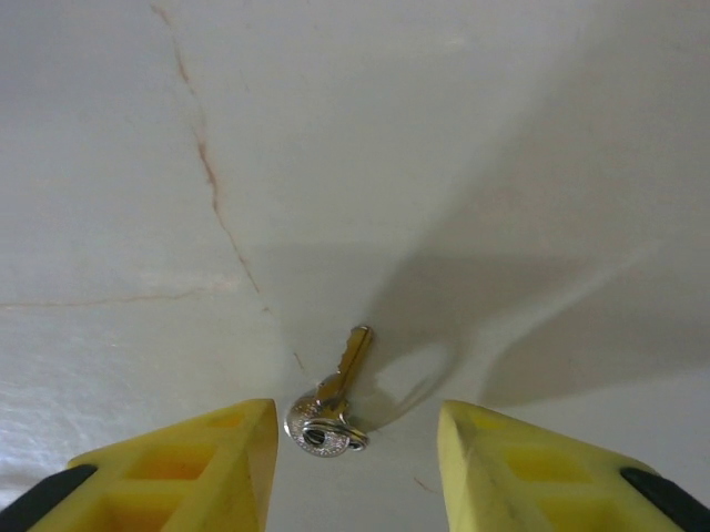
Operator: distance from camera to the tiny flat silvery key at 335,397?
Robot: 0.096 meters.
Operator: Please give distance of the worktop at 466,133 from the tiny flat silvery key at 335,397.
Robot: 0.061 meters.
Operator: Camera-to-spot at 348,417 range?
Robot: 0.099 meters.
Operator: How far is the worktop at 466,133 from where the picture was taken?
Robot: 0.077 meters.
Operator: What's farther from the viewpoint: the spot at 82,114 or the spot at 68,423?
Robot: The spot at 68,423.
